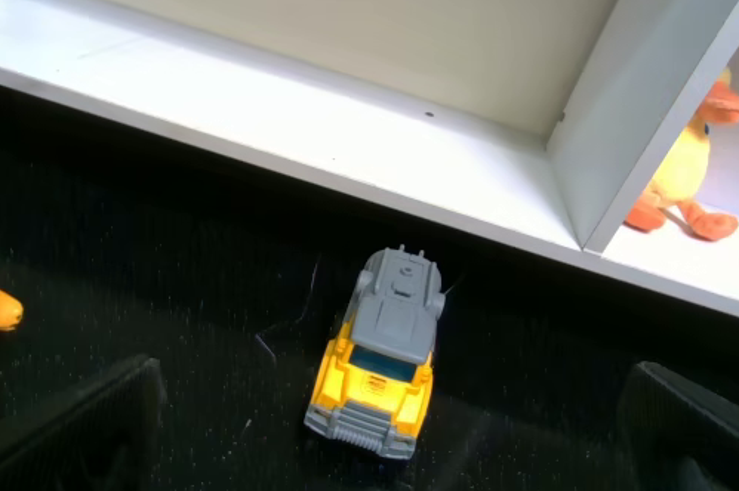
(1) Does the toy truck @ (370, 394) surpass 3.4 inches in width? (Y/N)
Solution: N
